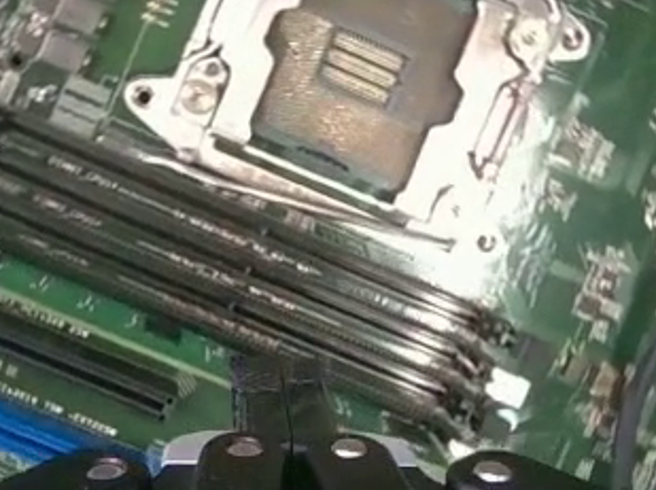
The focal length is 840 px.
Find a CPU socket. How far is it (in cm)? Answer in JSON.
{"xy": [370, 47], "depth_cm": 21.0}
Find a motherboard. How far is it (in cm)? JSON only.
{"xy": [183, 5], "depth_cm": 21.0}
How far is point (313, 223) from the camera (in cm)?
21.1
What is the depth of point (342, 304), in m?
0.21
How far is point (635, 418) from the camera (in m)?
0.21
